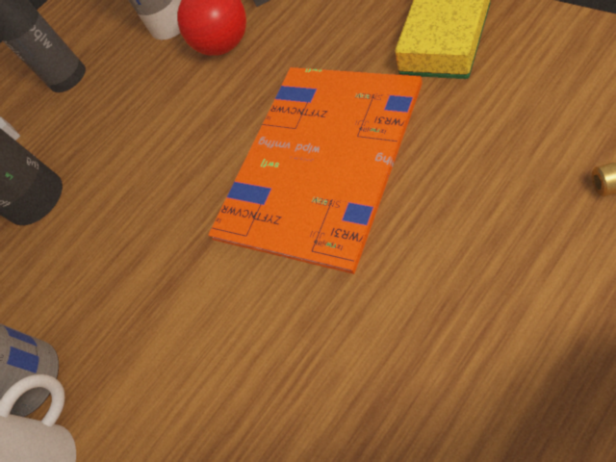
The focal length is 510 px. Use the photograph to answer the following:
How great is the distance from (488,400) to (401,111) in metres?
0.280

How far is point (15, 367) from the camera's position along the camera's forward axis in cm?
43.0

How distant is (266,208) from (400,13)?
0.941 ft

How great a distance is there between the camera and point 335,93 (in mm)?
538

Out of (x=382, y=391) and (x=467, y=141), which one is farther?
(x=467, y=141)

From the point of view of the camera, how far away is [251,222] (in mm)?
488

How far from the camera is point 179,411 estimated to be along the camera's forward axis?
0.427m

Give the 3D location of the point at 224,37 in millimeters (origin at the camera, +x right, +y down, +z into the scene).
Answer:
(-98, -227, 593)

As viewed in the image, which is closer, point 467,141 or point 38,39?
point 467,141

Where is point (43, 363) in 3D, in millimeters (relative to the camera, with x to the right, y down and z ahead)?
(-240, 120, 460)

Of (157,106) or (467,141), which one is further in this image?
(157,106)

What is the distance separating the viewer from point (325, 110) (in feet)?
1.741

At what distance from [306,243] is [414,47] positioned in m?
0.226

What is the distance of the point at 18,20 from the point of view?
0.607 metres

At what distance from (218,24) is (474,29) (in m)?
0.281

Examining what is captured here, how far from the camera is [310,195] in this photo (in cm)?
48.3

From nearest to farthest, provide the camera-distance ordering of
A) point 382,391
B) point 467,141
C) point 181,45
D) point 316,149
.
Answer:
point 382,391 < point 467,141 < point 316,149 < point 181,45

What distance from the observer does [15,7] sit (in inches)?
23.77

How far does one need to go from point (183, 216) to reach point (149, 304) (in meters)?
0.099

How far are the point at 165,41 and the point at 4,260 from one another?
0.345m

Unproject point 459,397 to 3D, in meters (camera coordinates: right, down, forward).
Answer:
(0.111, 0.123, 0.371)

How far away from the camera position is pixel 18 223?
1.926 ft

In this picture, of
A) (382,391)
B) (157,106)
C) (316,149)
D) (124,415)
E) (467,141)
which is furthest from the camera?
(157,106)
